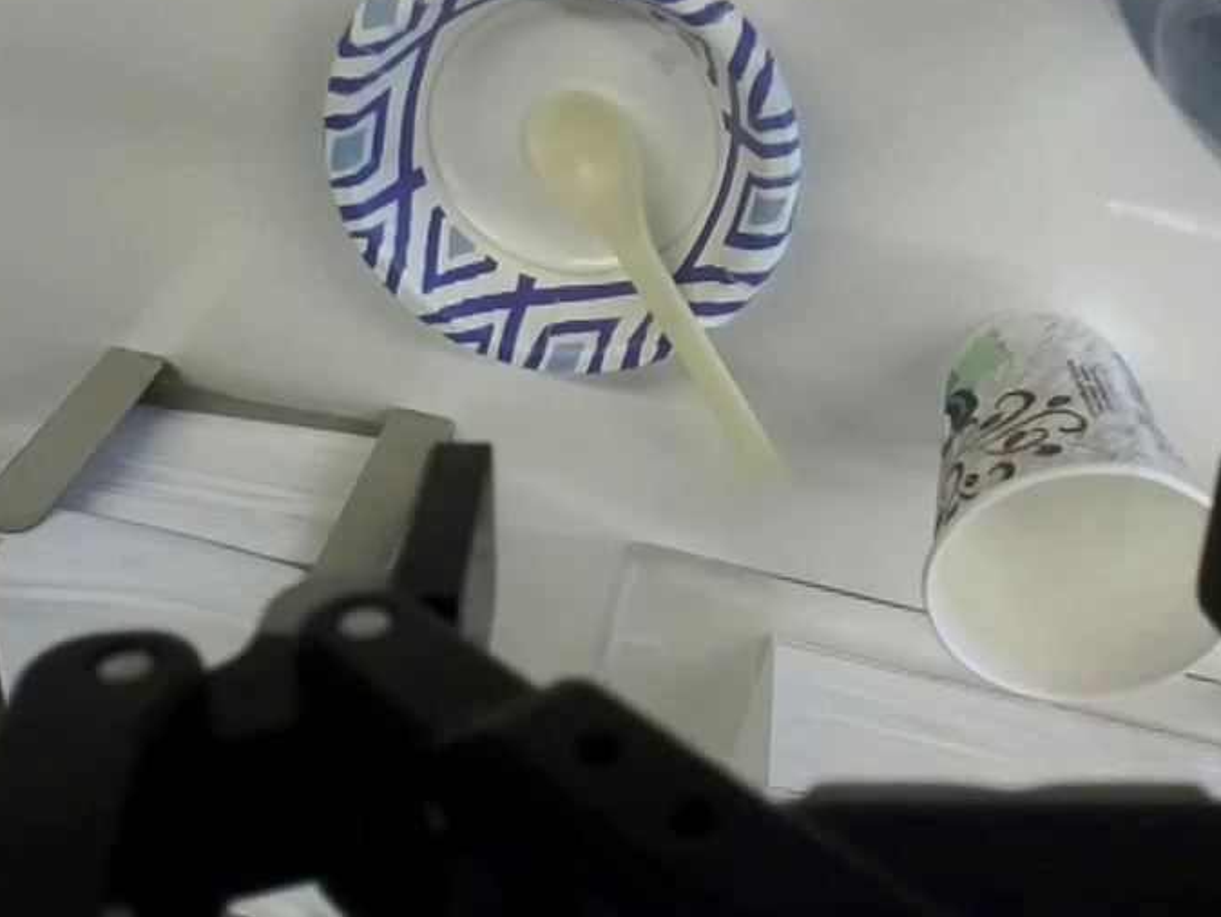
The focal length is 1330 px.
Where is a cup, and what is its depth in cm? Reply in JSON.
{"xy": [1067, 617], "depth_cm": 41.3}
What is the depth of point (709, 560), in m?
0.54
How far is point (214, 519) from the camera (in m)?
0.46
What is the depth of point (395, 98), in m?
0.42
